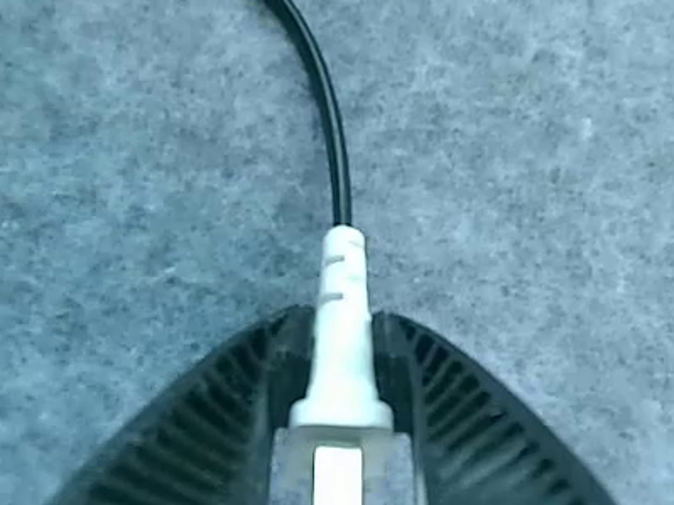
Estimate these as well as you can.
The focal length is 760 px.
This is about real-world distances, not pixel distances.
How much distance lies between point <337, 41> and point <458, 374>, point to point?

Roughly 0.073 m

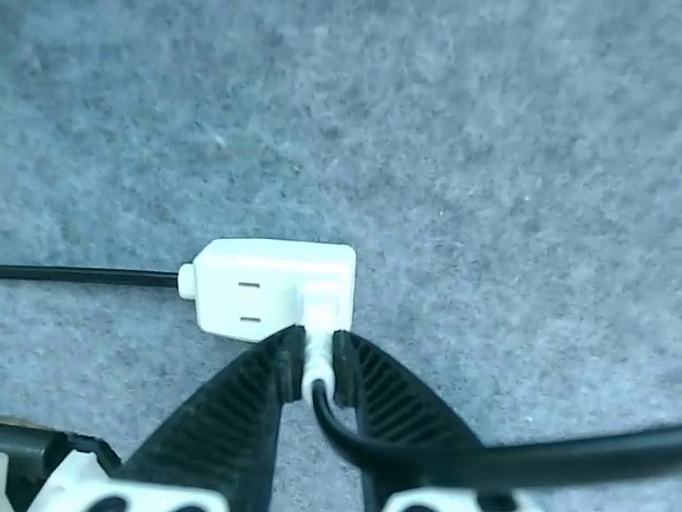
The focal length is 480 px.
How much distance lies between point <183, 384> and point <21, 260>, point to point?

Roughly 0.072 m

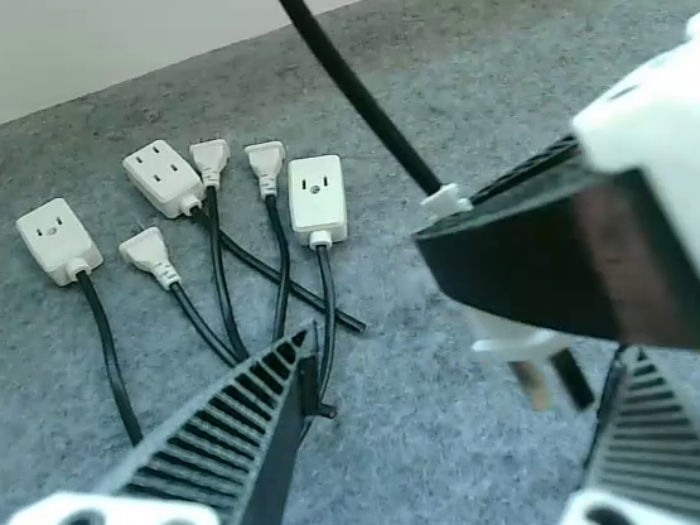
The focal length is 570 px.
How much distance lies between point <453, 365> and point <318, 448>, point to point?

Roughly 0.067 m

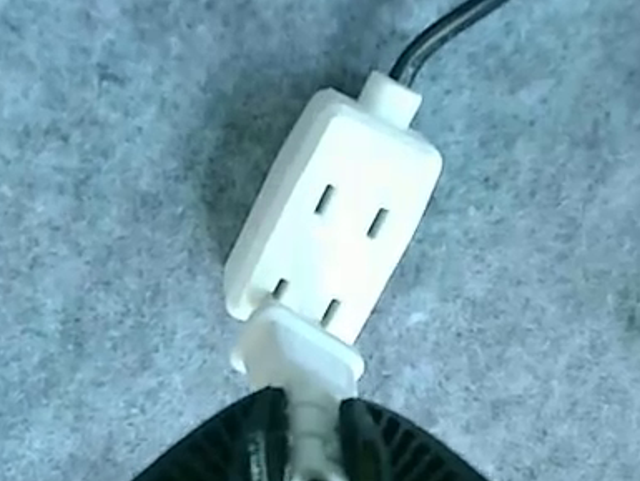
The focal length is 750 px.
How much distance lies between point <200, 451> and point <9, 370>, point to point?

Roughly 0.077 m

